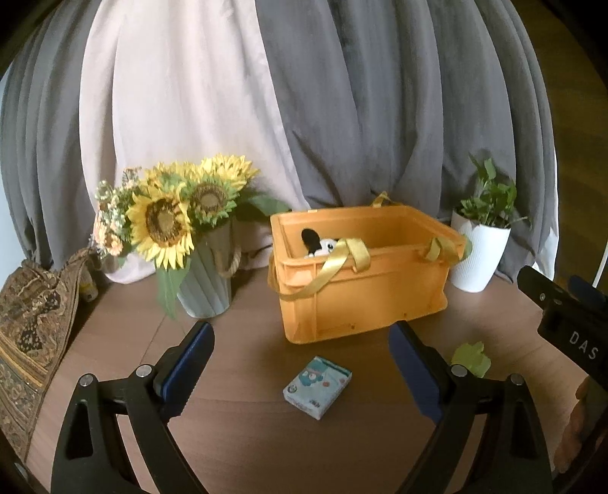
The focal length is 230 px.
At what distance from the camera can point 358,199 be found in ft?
1.509

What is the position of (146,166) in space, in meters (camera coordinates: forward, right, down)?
(0.356, -0.300, -0.177)

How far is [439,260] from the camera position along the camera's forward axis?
0.293 m

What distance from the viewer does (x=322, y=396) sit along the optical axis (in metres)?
0.223

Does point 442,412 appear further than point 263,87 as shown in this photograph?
No

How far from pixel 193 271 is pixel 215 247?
0.164ft

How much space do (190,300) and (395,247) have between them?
32.0 cm

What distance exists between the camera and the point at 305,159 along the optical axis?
18.81 inches

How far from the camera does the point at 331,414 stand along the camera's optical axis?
0.736 ft

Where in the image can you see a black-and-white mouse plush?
[318,243]

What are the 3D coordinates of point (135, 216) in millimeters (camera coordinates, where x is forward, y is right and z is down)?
(214, -189, -48)

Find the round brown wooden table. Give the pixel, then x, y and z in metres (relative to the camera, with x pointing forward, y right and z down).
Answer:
(243,342), at (0.332, -0.087, 0.129)

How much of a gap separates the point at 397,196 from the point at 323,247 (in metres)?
0.219

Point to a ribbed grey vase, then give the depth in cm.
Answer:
(207, 285), 34.6 cm

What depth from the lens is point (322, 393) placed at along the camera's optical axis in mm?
226

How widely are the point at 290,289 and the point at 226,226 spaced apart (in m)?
0.141

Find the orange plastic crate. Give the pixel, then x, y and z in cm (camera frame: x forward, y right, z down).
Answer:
[365, 300], at (31.5, 9.0, 6.0)

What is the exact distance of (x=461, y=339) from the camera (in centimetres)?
29.4

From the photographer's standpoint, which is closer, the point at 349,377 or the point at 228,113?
the point at 349,377

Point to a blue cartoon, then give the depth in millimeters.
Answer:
(317, 387), 234 millimeters

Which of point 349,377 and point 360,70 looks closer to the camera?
point 349,377

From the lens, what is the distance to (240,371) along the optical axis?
28.5 cm
